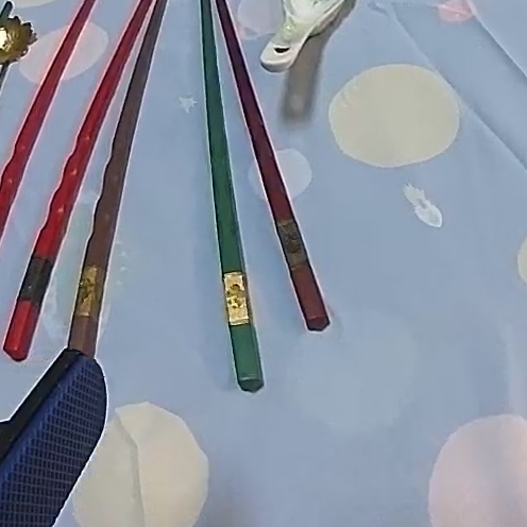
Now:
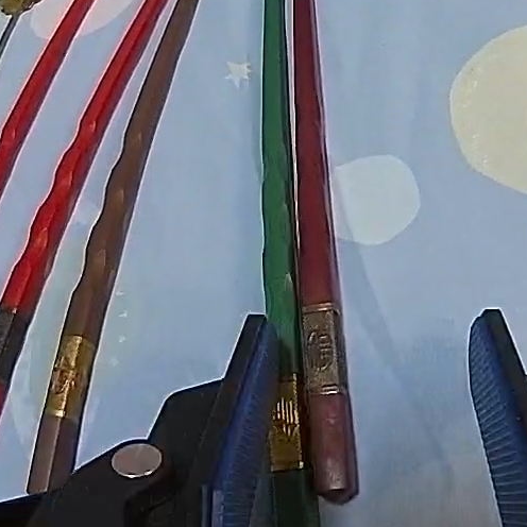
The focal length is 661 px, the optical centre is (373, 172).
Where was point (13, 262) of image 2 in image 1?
[39, 226]
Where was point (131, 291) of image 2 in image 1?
[127, 239]
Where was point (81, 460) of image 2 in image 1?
[100, 344]
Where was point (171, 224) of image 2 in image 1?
[151, 197]
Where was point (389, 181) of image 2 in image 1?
[291, 164]
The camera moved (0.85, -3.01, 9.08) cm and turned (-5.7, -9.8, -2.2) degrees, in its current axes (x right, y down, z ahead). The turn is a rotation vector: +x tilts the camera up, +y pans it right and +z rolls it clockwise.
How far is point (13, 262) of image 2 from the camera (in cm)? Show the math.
In image 1: (39, 226)
Lens distortion: too large to triangulate
Estimated depth ≈ 15.8 cm
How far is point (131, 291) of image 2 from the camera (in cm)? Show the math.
In image 1: (127, 239)
Lens distortion: too large to triangulate
Estimated depth ≈ 14.8 cm
